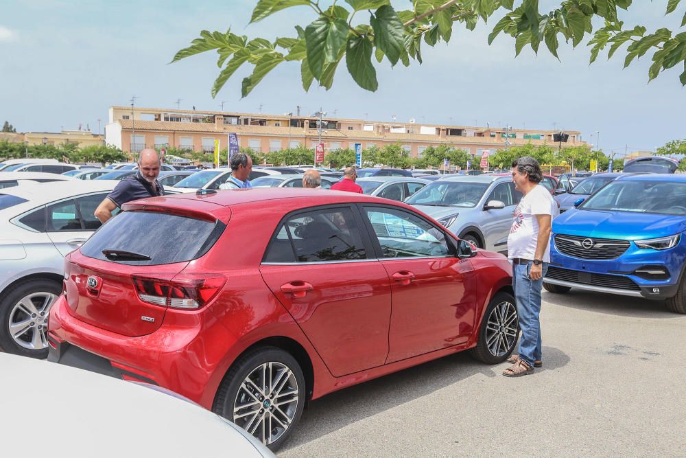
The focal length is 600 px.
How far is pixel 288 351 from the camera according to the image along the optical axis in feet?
12.7

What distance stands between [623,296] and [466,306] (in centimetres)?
497

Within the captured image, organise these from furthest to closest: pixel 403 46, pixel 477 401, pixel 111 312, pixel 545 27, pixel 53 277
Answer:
pixel 53 277, pixel 477 401, pixel 111 312, pixel 545 27, pixel 403 46

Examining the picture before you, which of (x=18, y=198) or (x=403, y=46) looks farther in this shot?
(x=18, y=198)

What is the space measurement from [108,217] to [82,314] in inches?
74.0

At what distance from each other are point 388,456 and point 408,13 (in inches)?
103

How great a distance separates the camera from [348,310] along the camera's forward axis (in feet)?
13.3

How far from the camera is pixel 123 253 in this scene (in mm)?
3713

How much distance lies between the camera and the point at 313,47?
1826 millimetres

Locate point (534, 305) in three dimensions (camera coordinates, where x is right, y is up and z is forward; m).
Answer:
(1.66, -0.66, 5.26)

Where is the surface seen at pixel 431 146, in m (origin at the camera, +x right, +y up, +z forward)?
(10.64, 9.85, 72.31)

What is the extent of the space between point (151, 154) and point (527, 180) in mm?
3486

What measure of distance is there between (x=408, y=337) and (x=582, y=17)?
2.64 meters

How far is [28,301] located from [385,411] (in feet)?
10.9

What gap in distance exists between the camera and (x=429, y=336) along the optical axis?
4.80 m

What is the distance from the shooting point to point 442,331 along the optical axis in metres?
4.93

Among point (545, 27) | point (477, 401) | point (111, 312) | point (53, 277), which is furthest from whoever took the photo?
point (53, 277)

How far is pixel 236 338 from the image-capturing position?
344 centimetres

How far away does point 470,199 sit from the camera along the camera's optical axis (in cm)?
1148

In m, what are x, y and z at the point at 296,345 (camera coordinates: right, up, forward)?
(-0.30, -0.74, 3.84)

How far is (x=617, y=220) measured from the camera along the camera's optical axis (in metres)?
8.02

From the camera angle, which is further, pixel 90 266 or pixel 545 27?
pixel 90 266
